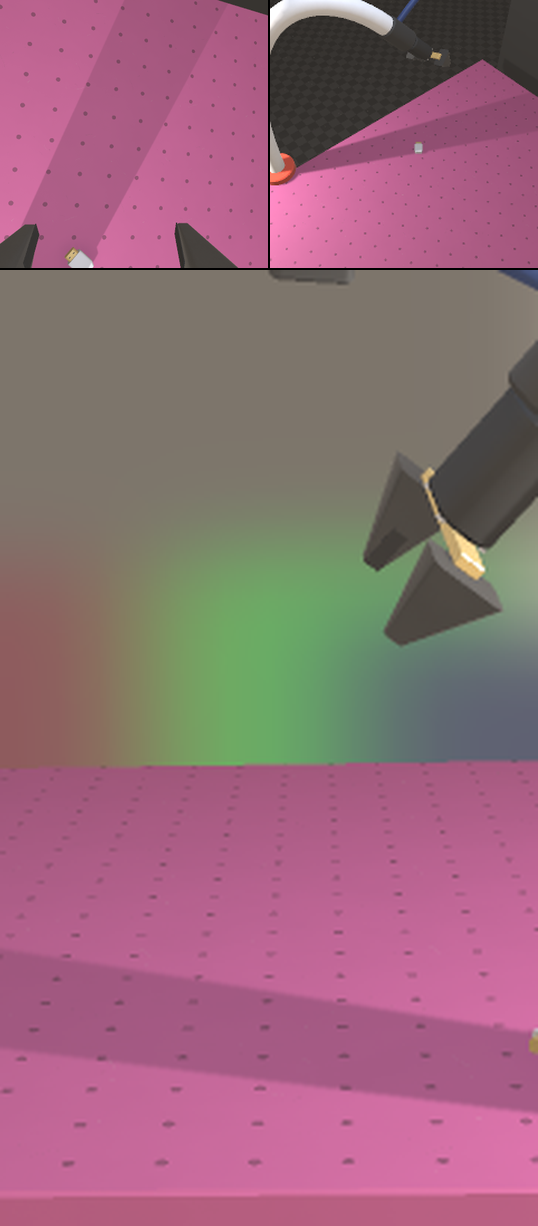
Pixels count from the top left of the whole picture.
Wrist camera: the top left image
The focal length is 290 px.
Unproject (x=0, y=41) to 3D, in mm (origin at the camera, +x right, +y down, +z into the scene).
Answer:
(-165, -115, 346)

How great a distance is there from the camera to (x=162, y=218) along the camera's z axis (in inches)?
16.02

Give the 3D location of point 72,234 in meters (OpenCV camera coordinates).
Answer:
(-0.079, 0.128, 0.359)

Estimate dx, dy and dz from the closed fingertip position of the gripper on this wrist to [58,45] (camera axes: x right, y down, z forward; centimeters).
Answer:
(-8.5, -16.5, 23.0)

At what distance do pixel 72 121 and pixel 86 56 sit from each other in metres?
0.092

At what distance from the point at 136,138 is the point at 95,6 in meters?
0.193

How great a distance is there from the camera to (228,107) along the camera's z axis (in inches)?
18.36

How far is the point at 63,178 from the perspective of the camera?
361 millimetres

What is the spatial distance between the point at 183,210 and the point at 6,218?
0.240 metres

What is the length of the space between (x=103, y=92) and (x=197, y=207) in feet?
0.717

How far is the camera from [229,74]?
47.3 cm

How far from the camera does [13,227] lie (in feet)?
1.096

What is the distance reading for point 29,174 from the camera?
0.346m

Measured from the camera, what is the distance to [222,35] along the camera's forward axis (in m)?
0.474

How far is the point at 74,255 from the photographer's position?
0.349 m

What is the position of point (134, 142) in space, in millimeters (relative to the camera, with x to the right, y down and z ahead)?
(0, 11, 401)

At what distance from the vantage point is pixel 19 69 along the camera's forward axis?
0.352 m

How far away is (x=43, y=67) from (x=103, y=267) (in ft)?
0.888

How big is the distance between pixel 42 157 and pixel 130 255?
0.580 ft
